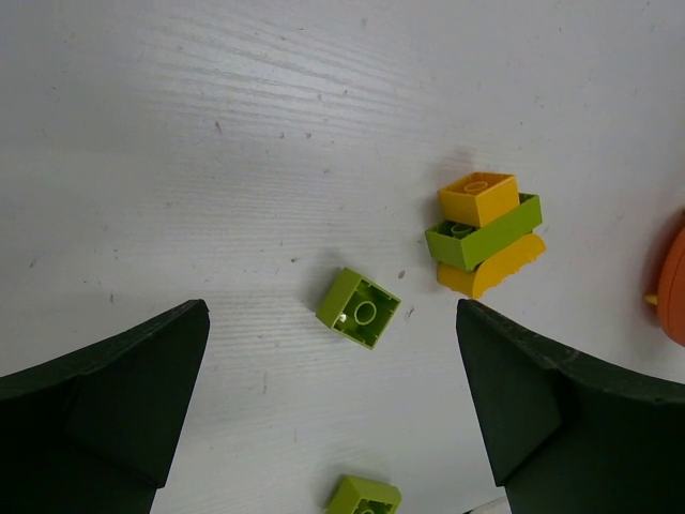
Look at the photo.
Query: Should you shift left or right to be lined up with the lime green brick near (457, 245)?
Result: Looks like right.
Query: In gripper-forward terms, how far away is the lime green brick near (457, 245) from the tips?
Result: 2.8 in ahead.
